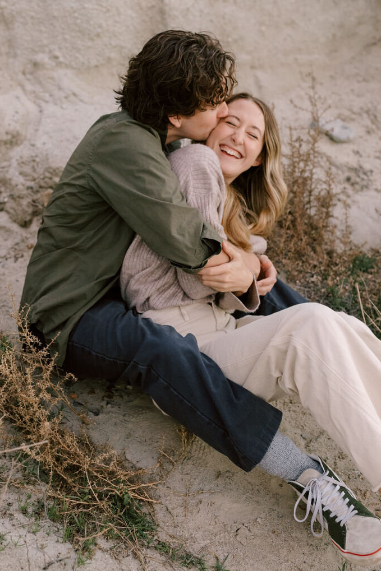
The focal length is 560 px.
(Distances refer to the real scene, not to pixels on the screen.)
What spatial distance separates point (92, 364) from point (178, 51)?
1375 millimetres

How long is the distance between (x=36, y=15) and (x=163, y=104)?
228 cm

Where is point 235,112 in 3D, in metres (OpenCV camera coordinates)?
(0.23, -0.88, 2.84)

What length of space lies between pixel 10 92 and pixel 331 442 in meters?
3.14

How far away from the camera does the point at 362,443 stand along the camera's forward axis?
2.01 metres

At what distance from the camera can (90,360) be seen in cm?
241

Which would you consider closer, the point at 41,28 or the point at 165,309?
the point at 165,309

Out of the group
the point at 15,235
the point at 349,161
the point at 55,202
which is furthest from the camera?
the point at 349,161

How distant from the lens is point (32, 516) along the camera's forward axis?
2064 mm

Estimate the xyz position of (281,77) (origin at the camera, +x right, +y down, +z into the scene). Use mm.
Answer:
(782, -1795, 4784)

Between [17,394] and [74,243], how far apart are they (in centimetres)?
69

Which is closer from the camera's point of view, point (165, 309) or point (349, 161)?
point (165, 309)

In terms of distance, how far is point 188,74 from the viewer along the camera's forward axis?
228cm

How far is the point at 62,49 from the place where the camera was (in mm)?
4062

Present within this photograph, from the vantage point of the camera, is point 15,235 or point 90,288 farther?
point 15,235

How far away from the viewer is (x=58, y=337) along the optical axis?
2399 mm

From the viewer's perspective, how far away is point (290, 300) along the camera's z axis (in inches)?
121

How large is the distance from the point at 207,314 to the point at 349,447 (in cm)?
88

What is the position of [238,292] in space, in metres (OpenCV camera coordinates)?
(0.23, 0.03, 2.64)

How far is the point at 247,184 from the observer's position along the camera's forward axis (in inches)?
123

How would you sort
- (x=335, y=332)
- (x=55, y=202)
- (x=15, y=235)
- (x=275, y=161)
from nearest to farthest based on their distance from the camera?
(x=335, y=332) < (x=55, y=202) < (x=275, y=161) < (x=15, y=235)

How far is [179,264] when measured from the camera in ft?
7.63

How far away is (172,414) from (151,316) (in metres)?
0.44
